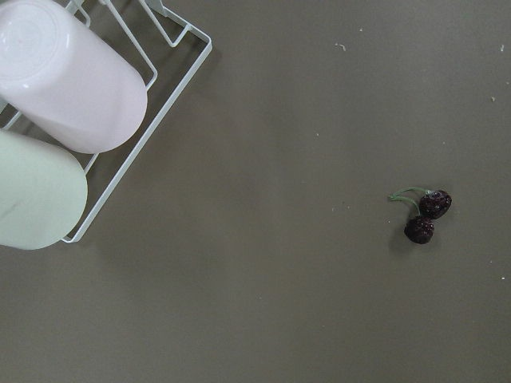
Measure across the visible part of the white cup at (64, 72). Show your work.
Real span ≈ 6.1 cm
Endpoints: (28, 117), (95, 34)
Span in the image = √((95 - 28)² + (117 - 34)²) = 107 px
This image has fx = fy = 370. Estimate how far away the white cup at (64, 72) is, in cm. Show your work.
Depth = focal length · real span / span in the image = 370 · 6.1 / 107 = 21.1 cm
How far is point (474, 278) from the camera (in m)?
0.355
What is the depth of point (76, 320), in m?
0.334
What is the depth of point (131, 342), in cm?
33.5
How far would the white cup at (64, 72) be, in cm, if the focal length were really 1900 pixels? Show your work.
Depth = focal length · real span / span in the image = 1900 · 6.1 / 107 = 108.3 cm
